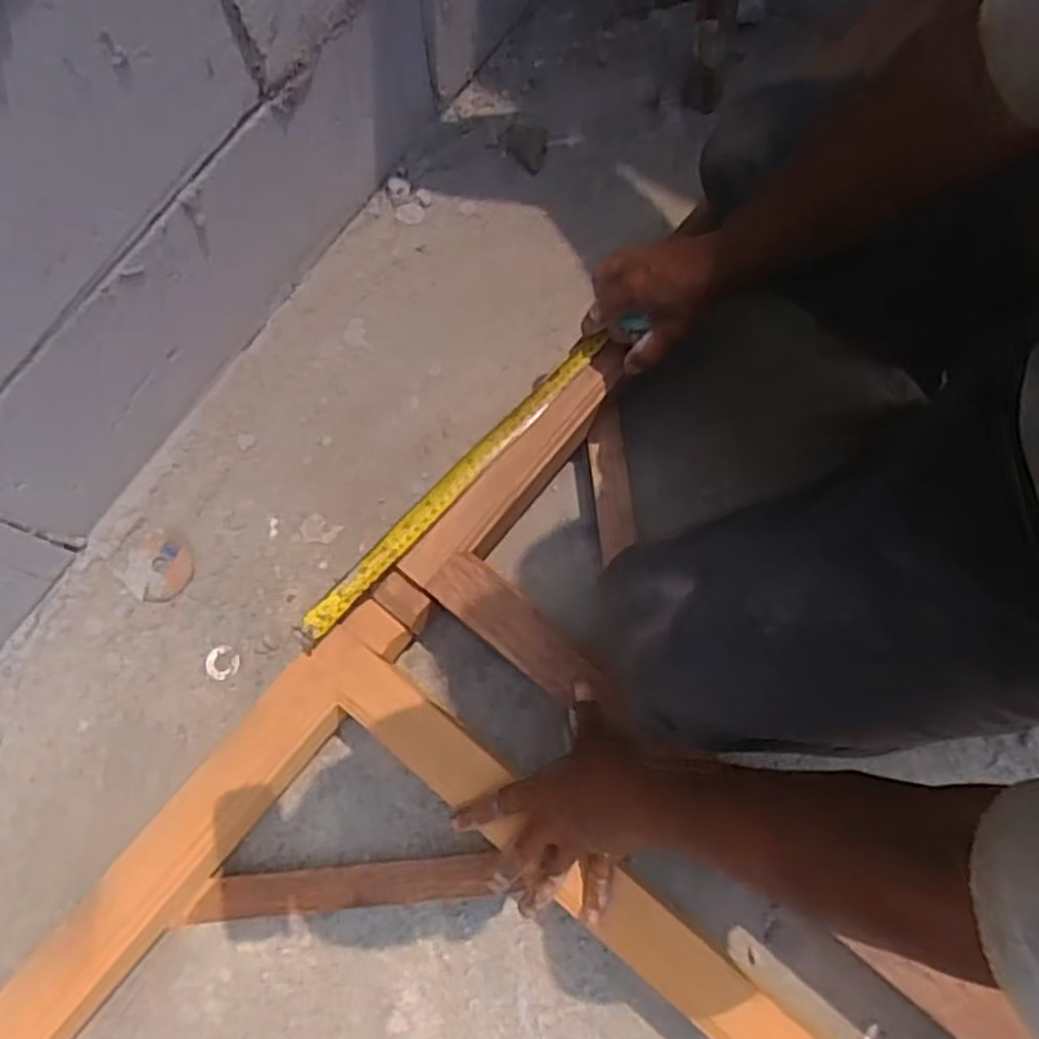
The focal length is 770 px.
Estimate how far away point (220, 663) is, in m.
0.722
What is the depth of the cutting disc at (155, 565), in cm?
74.2
